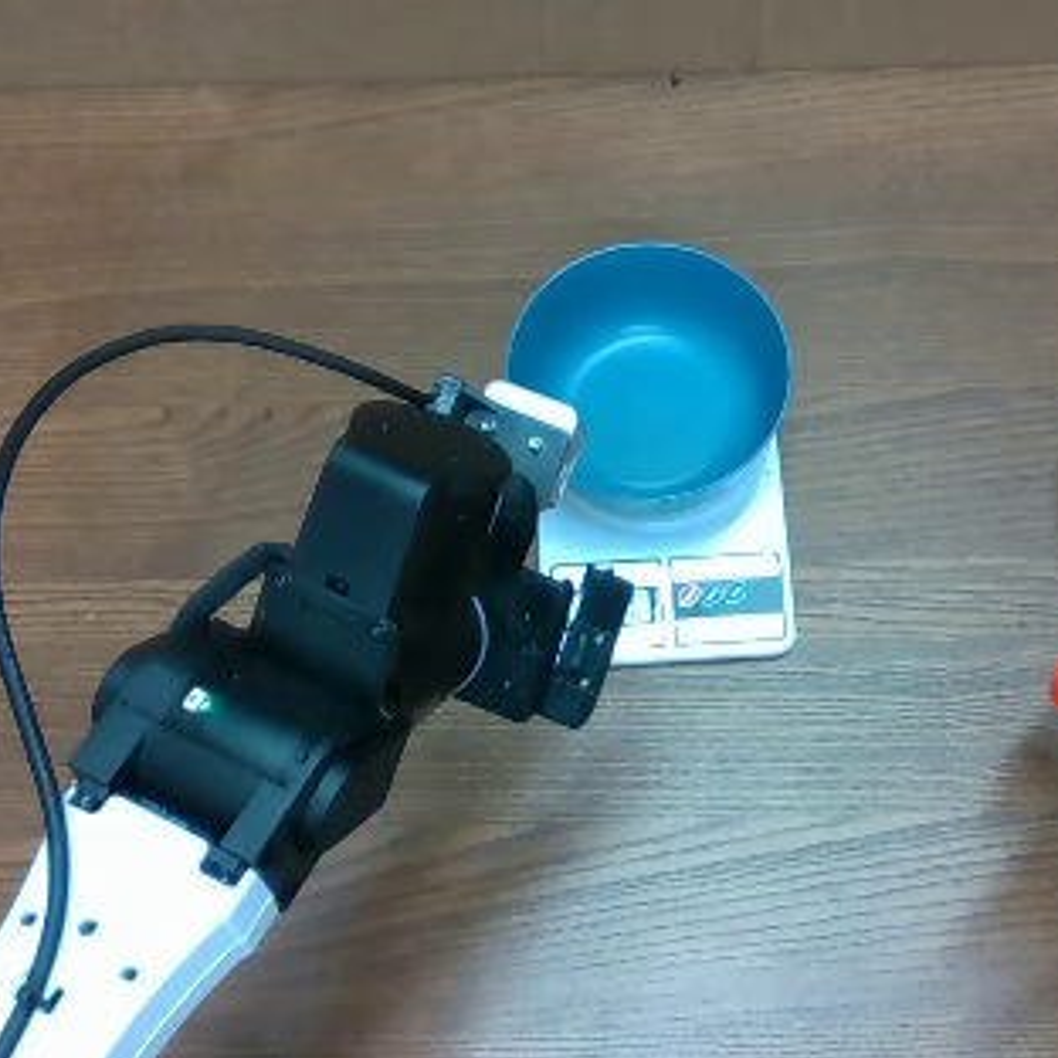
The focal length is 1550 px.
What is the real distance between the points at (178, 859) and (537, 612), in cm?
21.2
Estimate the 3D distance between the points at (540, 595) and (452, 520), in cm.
11.3
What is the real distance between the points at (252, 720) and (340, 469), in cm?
8.5
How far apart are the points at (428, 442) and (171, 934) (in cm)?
17.8
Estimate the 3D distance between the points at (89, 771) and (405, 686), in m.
0.116
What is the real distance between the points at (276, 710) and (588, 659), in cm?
19.8
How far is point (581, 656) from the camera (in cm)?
64.8
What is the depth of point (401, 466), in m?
0.491
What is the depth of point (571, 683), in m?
0.653
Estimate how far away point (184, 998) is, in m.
0.462
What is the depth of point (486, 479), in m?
0.514
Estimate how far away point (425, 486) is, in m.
0.488
